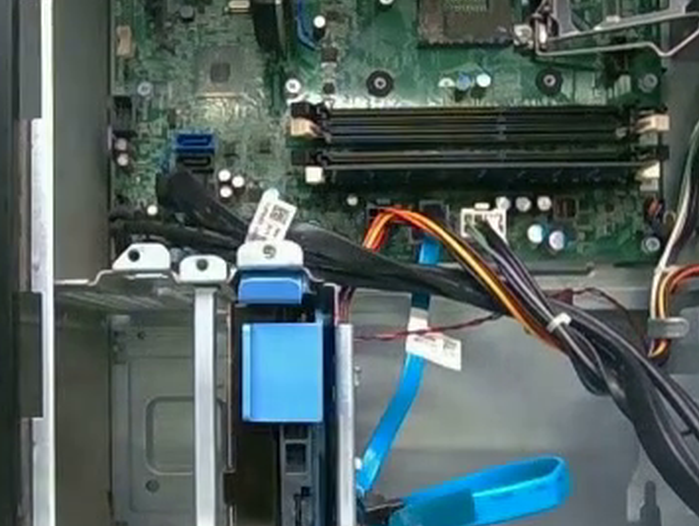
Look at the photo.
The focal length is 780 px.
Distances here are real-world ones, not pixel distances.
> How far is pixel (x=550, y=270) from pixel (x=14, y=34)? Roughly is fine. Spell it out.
Ten inches
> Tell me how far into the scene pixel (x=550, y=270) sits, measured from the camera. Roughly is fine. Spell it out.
Fourteen inches
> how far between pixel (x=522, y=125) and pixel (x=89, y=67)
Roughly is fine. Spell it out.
Seven inches
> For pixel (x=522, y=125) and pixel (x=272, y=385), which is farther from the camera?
Pixel (x=522, y=125)
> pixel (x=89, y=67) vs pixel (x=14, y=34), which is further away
Pixel (x=89, y=67)
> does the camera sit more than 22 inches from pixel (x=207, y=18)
No
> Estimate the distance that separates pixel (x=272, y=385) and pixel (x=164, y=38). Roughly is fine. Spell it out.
Eight inches
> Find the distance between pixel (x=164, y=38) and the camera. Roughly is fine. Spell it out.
Fourteen inches
